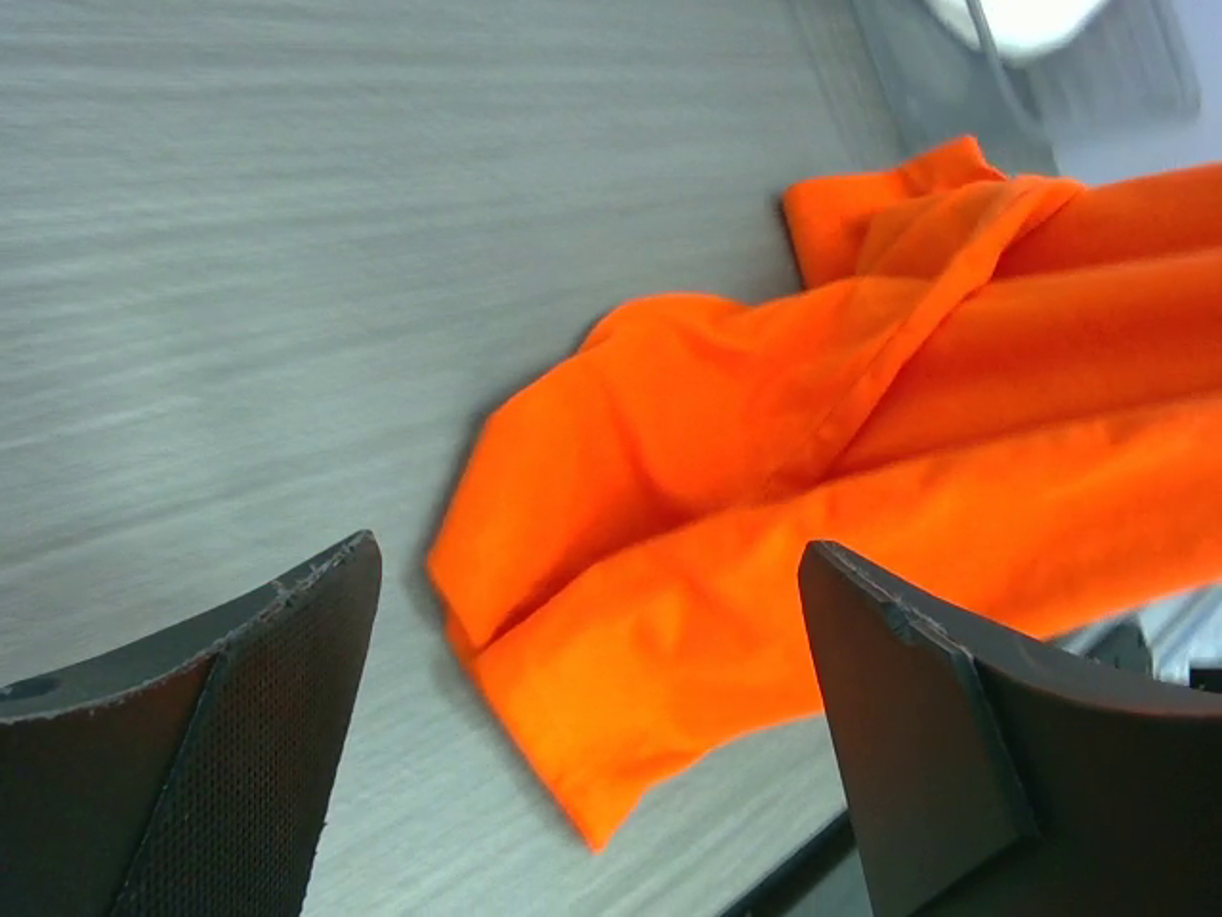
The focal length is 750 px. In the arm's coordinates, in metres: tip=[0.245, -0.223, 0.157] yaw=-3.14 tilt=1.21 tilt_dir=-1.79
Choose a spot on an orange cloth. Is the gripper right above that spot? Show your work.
Orange cloth: pixel (982, 405)
Where the gripper would land: (394, 605)
Gap right in the image ~ 0.180 m
Gap up in the image ~ 0.073 m
Image right, in the arm's axes = (cos(yaw), sin(yaw)) = (cos(-3.14), sin(-3.14)) = (-1.000, -0.002)
Image up, in the arm's axes = (-sin(yaw), cos(yaw)) = (0.002, -1.000)
Move = gap right * image right + gap up * image up = 0.180 * (-1.000, -0.002) + 0.073 * (0.002, -1.000) = (-0.180, -0.073) m
New position = tip + move = (0.245, -0.223) + (-0.180, -0.073) = (0.065, -0.296) m
Length of the move = sqrt((-0.180)**2 + (-0.073)**2) = 0.194 m
Lined up (within 0.02 m)? 0.194 >= 0.02, so no
